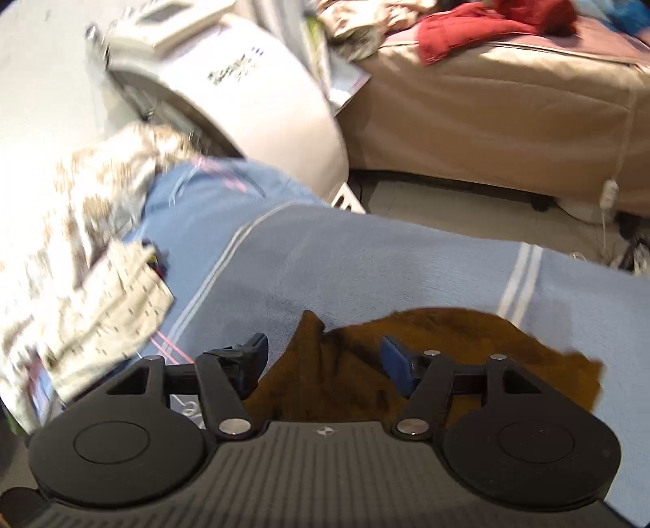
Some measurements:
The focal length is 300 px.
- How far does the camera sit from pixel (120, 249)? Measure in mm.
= 433
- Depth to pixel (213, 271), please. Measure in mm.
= 354
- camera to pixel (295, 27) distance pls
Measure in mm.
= 649
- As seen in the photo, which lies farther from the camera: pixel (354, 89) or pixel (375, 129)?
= pixel (375, 129)
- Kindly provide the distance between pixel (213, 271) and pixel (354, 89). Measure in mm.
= 695
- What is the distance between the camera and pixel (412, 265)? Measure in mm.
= 249
